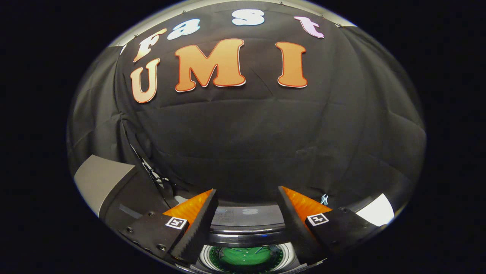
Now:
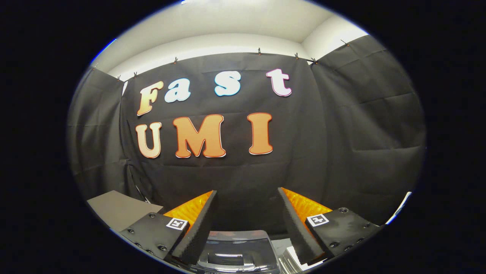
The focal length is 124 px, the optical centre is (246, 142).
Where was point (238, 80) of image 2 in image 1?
[261, 16]
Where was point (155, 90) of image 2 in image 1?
[156, 36]
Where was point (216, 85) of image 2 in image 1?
[234, 18]
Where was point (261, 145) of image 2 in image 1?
[294, 76]
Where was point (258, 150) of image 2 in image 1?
[290, 82]
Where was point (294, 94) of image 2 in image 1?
[326, 40]
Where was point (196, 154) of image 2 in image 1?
[204, 84]
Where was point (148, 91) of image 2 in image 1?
[148, 39]
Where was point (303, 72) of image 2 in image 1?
[332, 29]
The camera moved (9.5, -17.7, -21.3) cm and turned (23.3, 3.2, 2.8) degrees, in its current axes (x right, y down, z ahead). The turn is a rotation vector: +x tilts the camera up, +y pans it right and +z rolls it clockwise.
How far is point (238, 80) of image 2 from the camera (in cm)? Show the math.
Same point in image 1: (261, 16)
Lens distortion: too large to triangulate
Estimated depth: about 91.7 cm
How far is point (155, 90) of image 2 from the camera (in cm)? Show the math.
Same point in image 1: (156, 36)
Lens distortion: too large to triangulate
Estimated depth: about 87.5 cm
